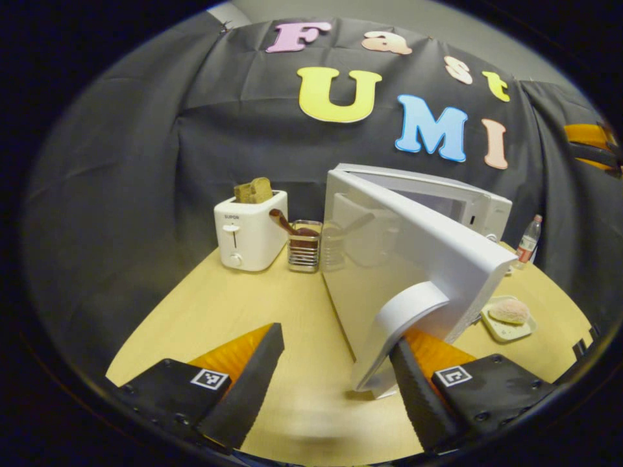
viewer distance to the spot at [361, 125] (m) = 0.712
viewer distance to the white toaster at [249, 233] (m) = 0.438
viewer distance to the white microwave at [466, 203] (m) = 0.380
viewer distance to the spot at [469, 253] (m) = 0.087
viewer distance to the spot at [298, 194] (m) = 0.804
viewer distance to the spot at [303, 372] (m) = 0.237
